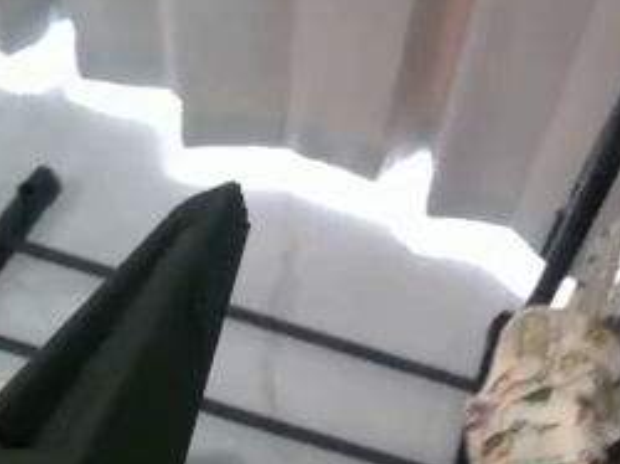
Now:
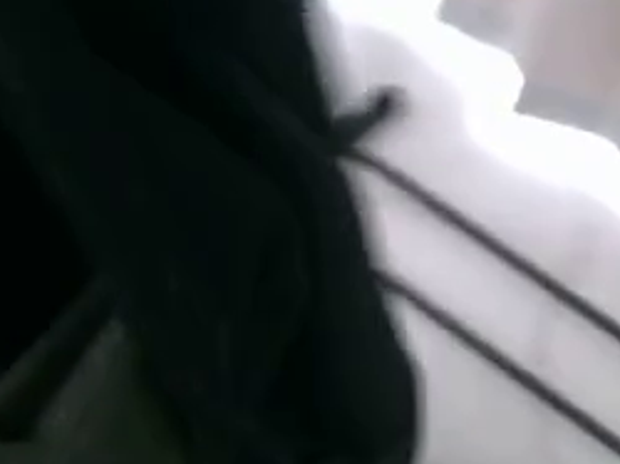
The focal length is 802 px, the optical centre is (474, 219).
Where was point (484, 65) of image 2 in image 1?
[147, 106]
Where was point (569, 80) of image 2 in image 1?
[230, 104]
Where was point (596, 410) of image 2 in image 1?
[340, 422]
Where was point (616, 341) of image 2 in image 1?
[345, 349]
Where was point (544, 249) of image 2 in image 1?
[252, 281]
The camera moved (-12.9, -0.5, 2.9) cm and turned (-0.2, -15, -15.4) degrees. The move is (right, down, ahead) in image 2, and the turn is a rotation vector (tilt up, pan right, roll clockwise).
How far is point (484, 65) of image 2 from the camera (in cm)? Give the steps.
Same point in image 1: (147, 106)
Lens distortion: small
Without the rotation = (147, 106) rotated by (0.2, 15, 15.4) degrees = (409, 60)
Disparity in x = 409 − 484 = -75 px
Pixels from centre = 409 − 474 = -65 px
Depth = (focal length × move right − pixels from centre × move ahead) ÷ disparity = (802 × (-12.9) − (-65) × 2.9) ÷ (-75) = (-10345.8 − (-188.5)) ÷ (-75) = -10157.3 ÷ (-75) = 135.4 cm
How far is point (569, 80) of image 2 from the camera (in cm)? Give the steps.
Same point in image 1: (230, 104)
Lens distortion: small
Without the rotation = (230, 104) rotated by (0.2, 15, 15.4) degrees = (482, 75)
Disparity in x = 482 − 569 = -87 px
Pixels from centre = 482 − 474 = 8 px
Depth = (focal length × move right − pixels from centre × move ahead) ÷ disparity = (802 × (-12.9) − 8 × 2.9) ÷ (-87) = (-10345.8 − 23.2) ÷ (-87) = -10369 ÷ (-87) = 119.2 cm
